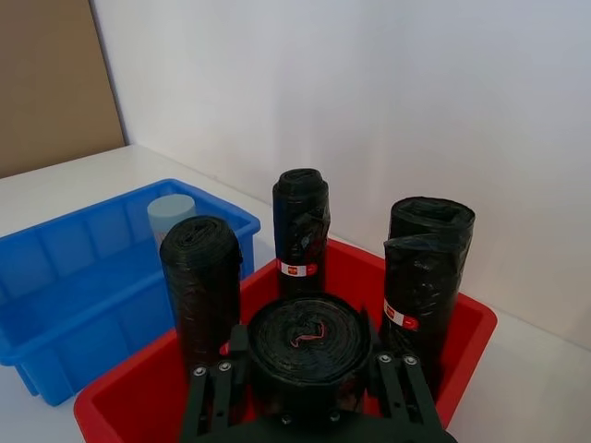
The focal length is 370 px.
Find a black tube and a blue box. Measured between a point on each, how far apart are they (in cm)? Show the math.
Black tube: pixel (199, 249), depth ≈ 18.5 cm
Blue box: pixel (85, 297), depth ≈ 38.6 cm
Offset across the image ≈ 18.8 cm
Depth offset = 38.6 - 18.5 = 20.1 cm
Straight-line distance = √(offset across the image² + depth offset²) = √(18.8² + 20.1²) = 27.5 cm
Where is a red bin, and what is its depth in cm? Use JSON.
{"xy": [134, 405], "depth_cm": 23.5}
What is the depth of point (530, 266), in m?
0.336
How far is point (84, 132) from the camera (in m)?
0.743
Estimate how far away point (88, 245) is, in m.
0.417
